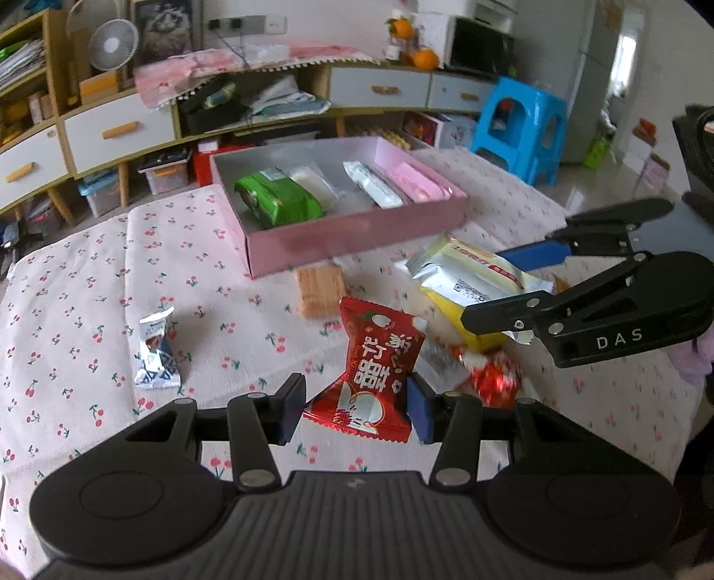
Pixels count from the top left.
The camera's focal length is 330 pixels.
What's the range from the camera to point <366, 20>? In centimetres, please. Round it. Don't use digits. One hundred four centimetres
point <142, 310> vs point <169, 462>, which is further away Point <142, 310>
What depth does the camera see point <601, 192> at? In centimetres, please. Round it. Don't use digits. One hundred fifty-one centimetres
